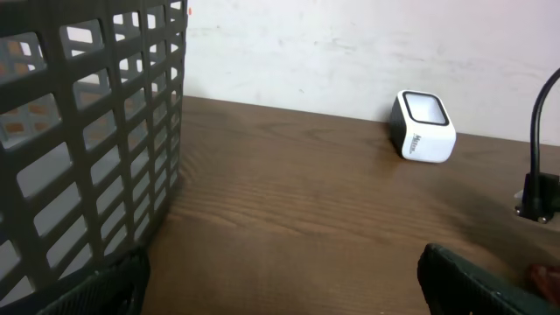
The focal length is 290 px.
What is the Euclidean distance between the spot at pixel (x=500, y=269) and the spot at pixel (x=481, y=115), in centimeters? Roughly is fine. 39 centimeters
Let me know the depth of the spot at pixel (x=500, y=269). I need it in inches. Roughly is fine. 12 inches
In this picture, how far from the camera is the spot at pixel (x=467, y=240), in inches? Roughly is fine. 14 inches
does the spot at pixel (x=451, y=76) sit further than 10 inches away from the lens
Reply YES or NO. YES
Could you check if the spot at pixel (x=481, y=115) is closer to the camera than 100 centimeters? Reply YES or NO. YES
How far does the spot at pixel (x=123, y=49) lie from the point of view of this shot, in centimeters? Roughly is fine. 16 centimeters
